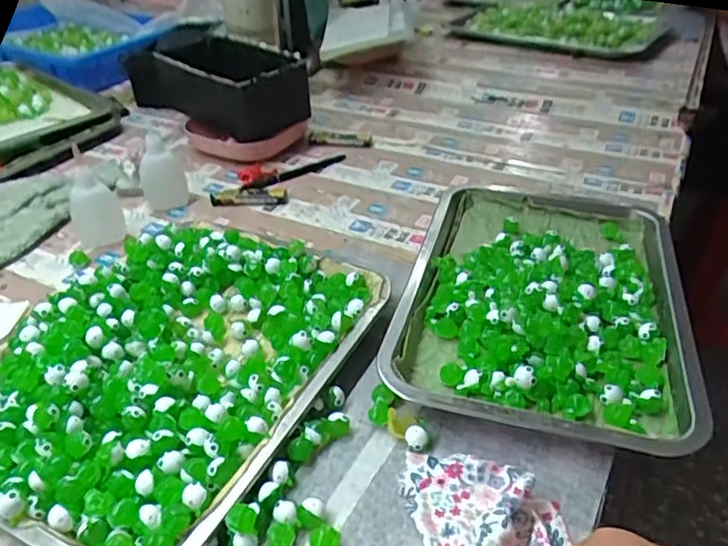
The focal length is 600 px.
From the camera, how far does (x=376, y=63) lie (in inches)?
32.26

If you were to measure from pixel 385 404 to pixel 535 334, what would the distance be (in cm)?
11.5

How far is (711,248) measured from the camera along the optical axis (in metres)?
1.108

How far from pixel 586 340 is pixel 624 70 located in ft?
1.263

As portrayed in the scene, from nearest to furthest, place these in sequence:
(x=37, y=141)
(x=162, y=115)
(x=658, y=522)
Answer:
(x=37, y=141), (x=162, y=115), (x=658, y=522)

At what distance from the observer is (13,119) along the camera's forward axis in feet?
2.529

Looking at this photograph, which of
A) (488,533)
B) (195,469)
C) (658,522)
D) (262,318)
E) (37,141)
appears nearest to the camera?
(488,533)

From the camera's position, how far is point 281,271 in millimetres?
498

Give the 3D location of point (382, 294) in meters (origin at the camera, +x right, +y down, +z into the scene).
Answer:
(0.015, 0.017, 0.468)

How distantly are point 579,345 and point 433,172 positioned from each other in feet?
0.923

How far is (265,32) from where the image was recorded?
0.764 metres

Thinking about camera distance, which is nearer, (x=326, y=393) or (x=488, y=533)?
(x=488, y=533)

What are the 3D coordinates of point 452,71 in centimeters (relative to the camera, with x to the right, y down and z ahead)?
(11.4, -25.9, 76.7)

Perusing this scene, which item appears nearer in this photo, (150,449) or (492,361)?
(150,449)

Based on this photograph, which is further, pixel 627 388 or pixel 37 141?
pixel 37 141

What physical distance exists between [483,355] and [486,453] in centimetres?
7.5

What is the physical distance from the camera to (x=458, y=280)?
485 millimetres

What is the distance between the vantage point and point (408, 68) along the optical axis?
81.7cm

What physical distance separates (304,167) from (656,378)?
0.434 meters

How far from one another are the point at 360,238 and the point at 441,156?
16.1cm

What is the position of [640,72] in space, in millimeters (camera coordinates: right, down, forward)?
(313, -227, 673)

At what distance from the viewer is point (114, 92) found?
0.895 meters

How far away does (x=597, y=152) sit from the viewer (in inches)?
24.80
